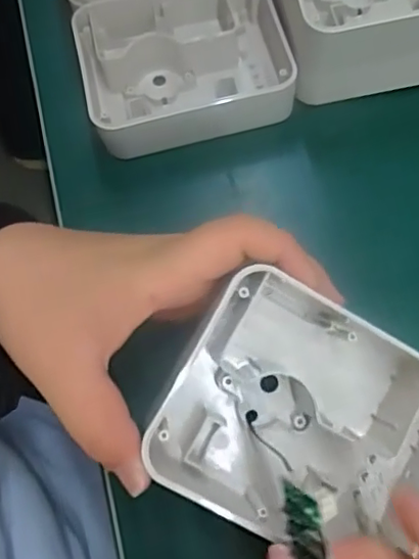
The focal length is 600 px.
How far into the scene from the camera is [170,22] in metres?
0.40

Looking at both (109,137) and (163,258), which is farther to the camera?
(109,137)

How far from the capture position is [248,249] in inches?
10.15

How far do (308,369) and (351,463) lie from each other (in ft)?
0.16

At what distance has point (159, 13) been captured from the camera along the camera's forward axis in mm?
388

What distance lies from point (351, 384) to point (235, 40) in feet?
0.78

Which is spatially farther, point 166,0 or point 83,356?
point 166,0

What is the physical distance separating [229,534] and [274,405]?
0.219 ft

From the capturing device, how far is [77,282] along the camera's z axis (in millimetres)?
255

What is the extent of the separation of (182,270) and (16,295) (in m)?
0.07

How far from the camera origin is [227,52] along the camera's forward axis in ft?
1.28

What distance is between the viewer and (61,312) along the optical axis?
25.1 centimetres

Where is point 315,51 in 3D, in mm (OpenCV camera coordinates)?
(64, -137, 344)

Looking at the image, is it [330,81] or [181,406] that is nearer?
[181,406]

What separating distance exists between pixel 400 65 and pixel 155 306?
0.22 meters

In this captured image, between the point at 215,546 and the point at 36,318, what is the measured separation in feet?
0.47

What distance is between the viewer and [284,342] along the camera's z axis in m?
0.30

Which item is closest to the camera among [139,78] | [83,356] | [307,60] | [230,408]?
[83,356]

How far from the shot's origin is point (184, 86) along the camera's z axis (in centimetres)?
39.0

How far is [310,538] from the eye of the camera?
8.97 inches

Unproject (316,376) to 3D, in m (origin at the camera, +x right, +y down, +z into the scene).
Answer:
(0.053, 0.047, 0.300)

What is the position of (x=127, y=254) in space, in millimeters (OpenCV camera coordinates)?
(-35, -11, 265)

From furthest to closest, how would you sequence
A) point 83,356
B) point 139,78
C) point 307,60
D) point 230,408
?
point 139,78 > point 307,60 > point 230,408 > point 83,356
